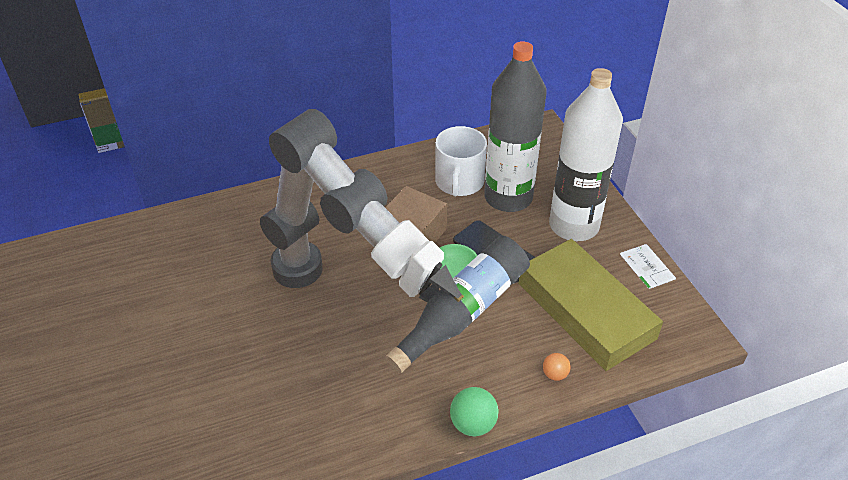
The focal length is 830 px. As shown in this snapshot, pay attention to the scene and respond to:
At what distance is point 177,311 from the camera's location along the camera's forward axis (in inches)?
51.47

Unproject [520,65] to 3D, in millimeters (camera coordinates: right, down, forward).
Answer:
(149, -269, 1274)

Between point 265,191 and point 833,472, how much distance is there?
40.48 inches

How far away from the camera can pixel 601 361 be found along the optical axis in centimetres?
122.4

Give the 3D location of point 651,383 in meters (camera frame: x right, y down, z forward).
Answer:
(0.334, 0.211, 1.212)

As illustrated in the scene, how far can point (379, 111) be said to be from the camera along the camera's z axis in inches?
104.33

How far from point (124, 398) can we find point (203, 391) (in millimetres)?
113

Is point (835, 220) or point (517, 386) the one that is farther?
point (835, 220)

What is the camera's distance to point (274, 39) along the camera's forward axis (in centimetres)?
233.5

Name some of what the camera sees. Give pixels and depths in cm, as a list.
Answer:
- mug (460, 170): 144.7 cm
- box (590, 304): 125.6 cm

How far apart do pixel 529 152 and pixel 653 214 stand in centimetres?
60.5

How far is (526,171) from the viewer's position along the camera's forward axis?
1400 millimetres

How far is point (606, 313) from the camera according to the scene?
1.244 metres

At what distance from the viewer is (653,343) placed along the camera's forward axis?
4.142 feet

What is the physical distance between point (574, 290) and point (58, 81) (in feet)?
7.930

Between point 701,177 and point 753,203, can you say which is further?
point 701,177

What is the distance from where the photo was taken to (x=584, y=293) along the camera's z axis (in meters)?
1.271

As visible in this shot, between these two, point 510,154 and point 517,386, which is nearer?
point 517,386
